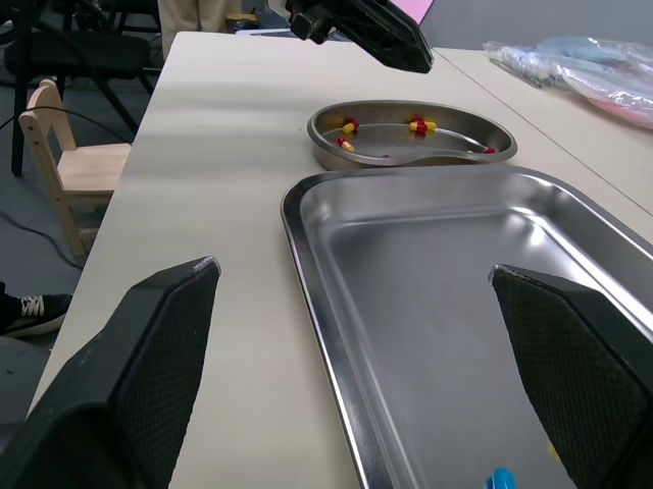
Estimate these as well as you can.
Q: Distance from camera: which is greater, pixel 314,314 or pixel 429,277?
A: Pixel 429,277
Q: i need the depth for pixel 428,400
A: Approx. 169 mm
Q: Range to pixel 371,358?
A: Approx. 181 mm
Q: Which one is more distant from the lens: pixel 392,455 or pixel 413,312?
A: Pixel 413,312
Q: Say the depth of pixel 257,283.
A: Approx. 212 mm
Q: Now find how far pixel 413,312 is from pixel 257,283.
A: Approx. 83 mm
